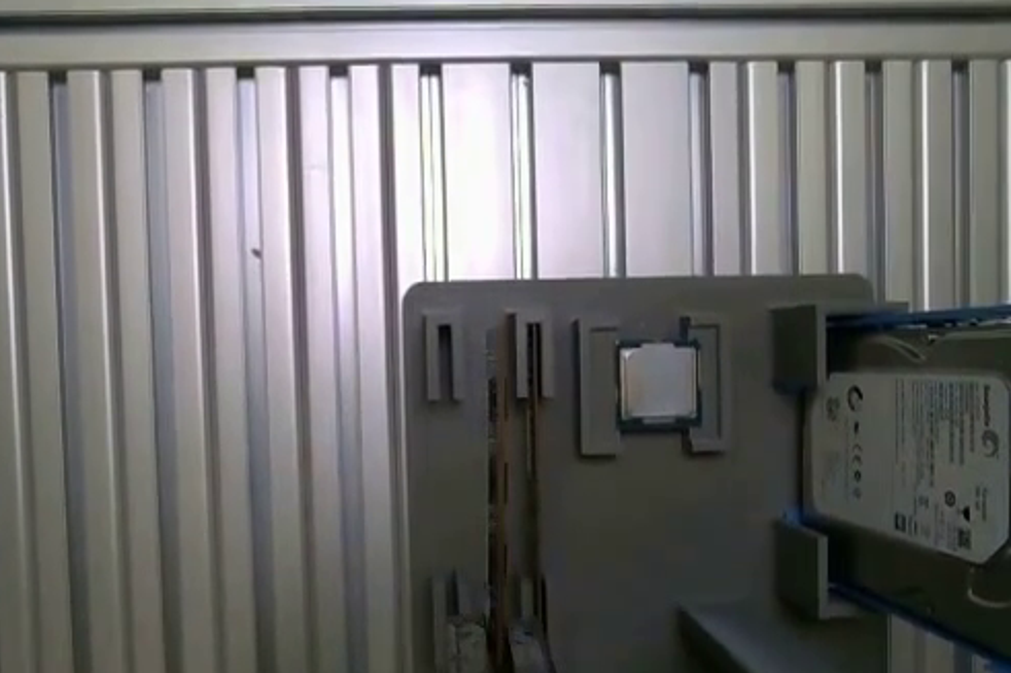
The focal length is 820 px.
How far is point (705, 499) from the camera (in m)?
0.351
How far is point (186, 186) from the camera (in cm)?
34.7
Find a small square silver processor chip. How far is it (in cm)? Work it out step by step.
Pixel: (655, 371)
Edge pixels: (659, 342), (659, 424)
Apparent span = 424 − 342 = 82 px
Real span ≈ 3.4 cm
Depth = focal length × real span / apparent span = 820 × 3.4 / 82 = 34.0 cm
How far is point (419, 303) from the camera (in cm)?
34.4
